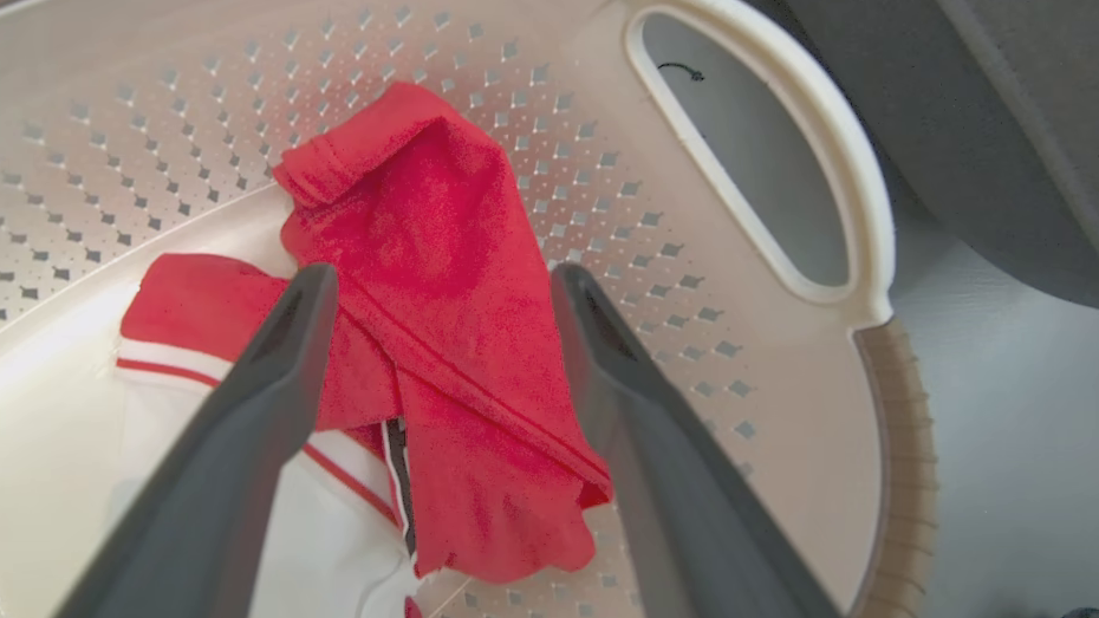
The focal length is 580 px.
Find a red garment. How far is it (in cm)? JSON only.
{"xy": [405, 218], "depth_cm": 19.3}
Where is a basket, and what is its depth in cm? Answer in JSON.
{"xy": [12, 119], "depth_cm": 14.4}
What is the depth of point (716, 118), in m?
0.350
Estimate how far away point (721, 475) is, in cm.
6.3
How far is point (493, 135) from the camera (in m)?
0.217
